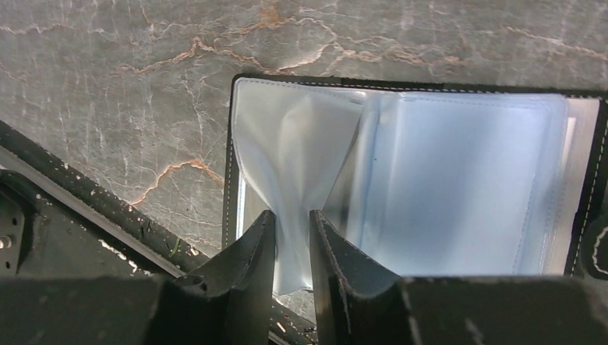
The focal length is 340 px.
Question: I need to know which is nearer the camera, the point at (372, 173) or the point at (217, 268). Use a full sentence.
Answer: Between the point at (372, 173) and the point at (217, 268), the one closer to the camera is the point at (217, 268).

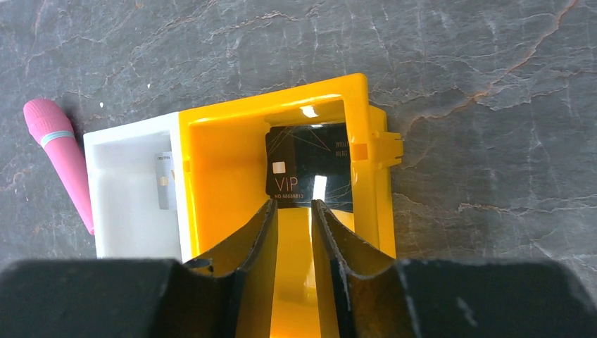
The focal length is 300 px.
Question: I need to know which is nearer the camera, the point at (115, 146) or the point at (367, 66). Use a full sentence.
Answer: Between the point at (115, 146) and the point at (367, 66), the one closer to the camera is the point at (367, 66).

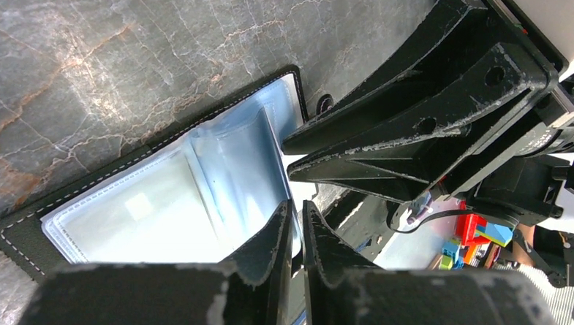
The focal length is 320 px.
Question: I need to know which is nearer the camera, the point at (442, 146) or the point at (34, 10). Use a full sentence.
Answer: Between the point at (442, 146) and the point at (34, 10), the one closer to the camera is the point at (34, 10).

